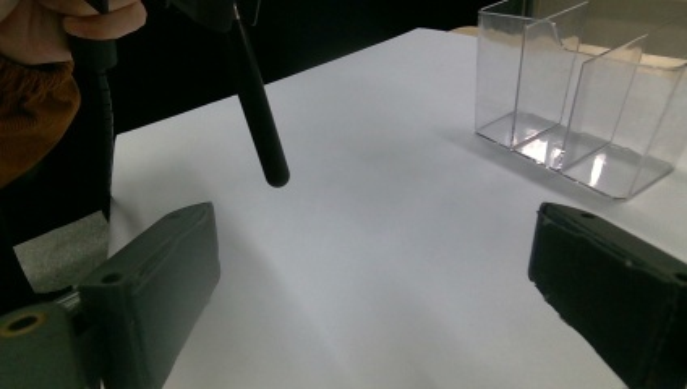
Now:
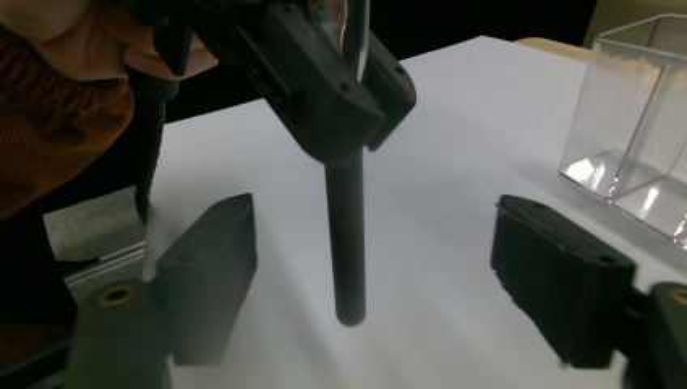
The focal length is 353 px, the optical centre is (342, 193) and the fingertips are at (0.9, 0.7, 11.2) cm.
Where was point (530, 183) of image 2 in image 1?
[454, 145]
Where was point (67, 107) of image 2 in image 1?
[17, 90]
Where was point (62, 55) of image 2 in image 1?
[8, 38]
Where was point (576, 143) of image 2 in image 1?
[483, 106]
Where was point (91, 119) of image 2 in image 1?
[41, 103]
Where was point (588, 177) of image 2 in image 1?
[501, 134]
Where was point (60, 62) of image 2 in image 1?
[8, 45]
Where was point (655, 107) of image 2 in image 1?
[528, 65]
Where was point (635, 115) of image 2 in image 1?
[515, 75]
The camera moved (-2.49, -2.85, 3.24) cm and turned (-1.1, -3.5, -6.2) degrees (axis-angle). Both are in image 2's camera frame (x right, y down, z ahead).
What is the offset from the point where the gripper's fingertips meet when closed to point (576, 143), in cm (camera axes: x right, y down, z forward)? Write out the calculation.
Match in image 1: (483, 106)
Lens distortion: small
Corrected for the turn = (483, 106) rotated by (1.1, 3.5, 6.2) degrees = (519, 114)
Parallax in x = 519 - 576 = -57 px
Pixels from centre = 519 - 342 = 177 px
Depth = (focal length * move right - pixels from centre * move ahead) / parallax = (353 * (-2.49) - 177 * 3.24) / (-57) = (-878.97 - 573.48) / (-57) = -1452.45 / (-57) = 25.5 cm
Right of the camera = (x - centre x) * depth / focal length = (576 - 342) * 25.5 / 353 = 16.9 cm
Down from the camera = (y - centre y) * depth / focal length = (143 - 193) * 25.5 / 353 = -3.6 cm
Offset = (right, down, depth) - fingertips = (16.9, -3.6, 25.5) - (0.9, 0.7, 11.2) = (16.0, -4.3, 14.3) cm
Would the fingertips close on that exact spot? no
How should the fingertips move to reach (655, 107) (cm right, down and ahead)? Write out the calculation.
Match in image 1: (528, 65)
Lens distortion: small
Corrected for the turn = (528, 65) rotated by (1.1, 3.5, 6.2) degrees = (572, 75)
Parallax in x = 572 - 655 = -83 px
Pixels from centre = 572 - 342 = 230 px
Depth = (focal length * move right - pixels from centre * move ahead) / parallax = (353 * (-2.49) - 230 * 3.24) / (-83) = (-878.97 - 745.2) / (-83) = -1624.17 / (-83) = 19.6 cm
Right of the camera = (x - centre x) * depth / focal length = (655 - 342) * 19.6 / 353 = 17.4 cm
Down from the camera = (y - centre y) * depth / focal length = (107 - 193) * 19.6 / 353 = -4.8 cm
Offset = (right, down, depth) - fingertips = (17.4, -4.8, 19.6) - (0.9, 0.7, 11.2) = (16.5, -5.5, 8.4) cm
Would the fingertips close on that exact spot? no
